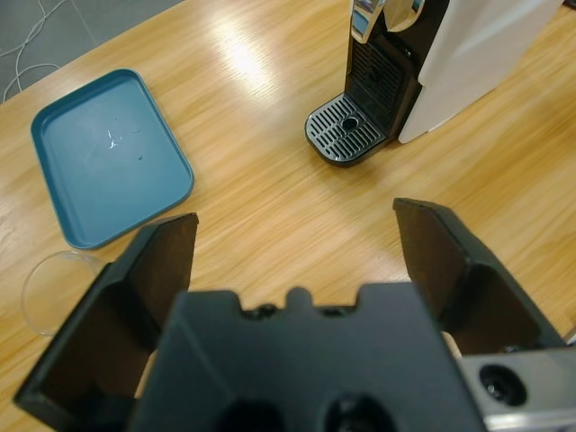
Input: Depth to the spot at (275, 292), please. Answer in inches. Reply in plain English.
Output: Its depth is about 11.6 inches.
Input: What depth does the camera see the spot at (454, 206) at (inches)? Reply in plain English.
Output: 12.2 inches or so.
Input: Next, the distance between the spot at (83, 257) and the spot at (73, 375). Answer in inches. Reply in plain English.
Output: Looks like 9.7 inches.
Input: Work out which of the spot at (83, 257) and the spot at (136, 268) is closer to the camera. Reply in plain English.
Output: Pretty sure it's the spot at (136, 268).
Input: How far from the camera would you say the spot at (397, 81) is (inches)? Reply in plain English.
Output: It's 9.6 inches away.
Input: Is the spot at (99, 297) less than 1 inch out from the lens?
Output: no
